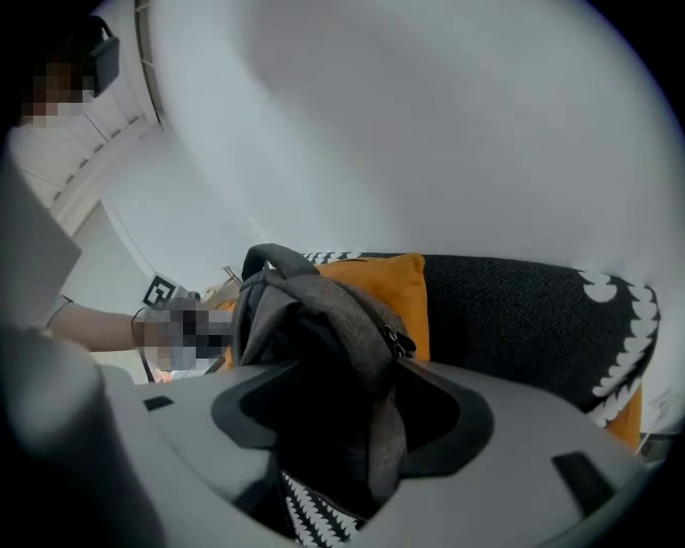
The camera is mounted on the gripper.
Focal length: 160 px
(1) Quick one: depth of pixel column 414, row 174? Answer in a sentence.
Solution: The estimated depth of pixel column 414, row 174 from the camera is 17.5 cm.
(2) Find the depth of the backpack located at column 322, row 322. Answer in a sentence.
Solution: In this image, the depth of the backpack located at column 322, row 322 is roughly 8.7 cm.
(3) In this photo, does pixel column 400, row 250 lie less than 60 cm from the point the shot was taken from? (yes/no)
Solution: yes
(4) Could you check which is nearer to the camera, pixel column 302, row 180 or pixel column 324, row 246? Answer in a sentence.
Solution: In the comparison between pixel column 302, row 180 and pixel column 324, row 246, the closer to the camera is pixel column 302, row 180.
